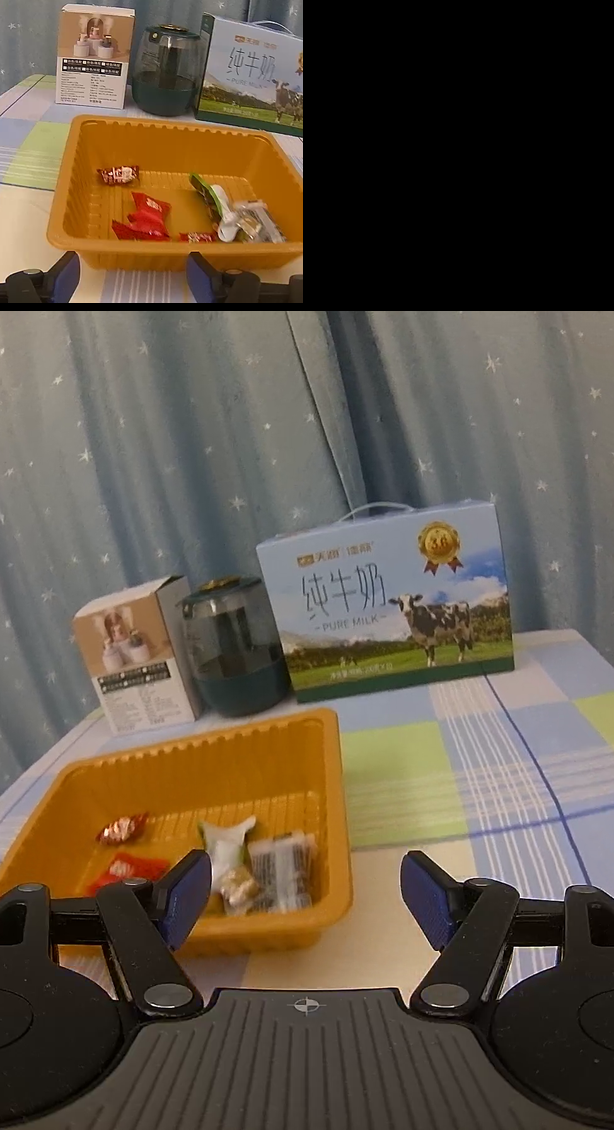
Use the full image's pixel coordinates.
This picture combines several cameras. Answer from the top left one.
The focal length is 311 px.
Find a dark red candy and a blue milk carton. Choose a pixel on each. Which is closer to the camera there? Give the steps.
Dark red candy: at (119, 175), depth ≈ 38.1 cm
Blue milk carton: at (267, 77), depth ≈ 53.8 cm
Depths: 38.1 < 53.8
Closer: dark red candy
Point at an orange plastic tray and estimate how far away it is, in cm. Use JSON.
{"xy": [301, 185], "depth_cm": 32.5}
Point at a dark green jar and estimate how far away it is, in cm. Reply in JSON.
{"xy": [167, 70], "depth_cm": 53.5}
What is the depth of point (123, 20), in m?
0.497
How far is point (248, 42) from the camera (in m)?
0.504
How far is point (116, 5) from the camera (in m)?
0.672
